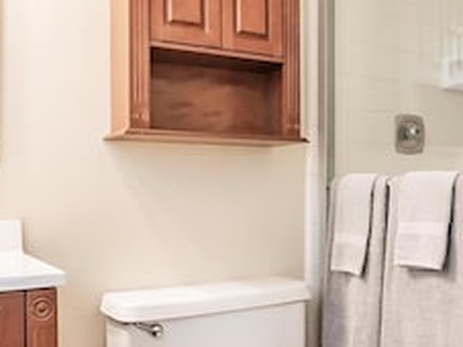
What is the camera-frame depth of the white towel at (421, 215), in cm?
147.0
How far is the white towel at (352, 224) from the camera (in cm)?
169.8
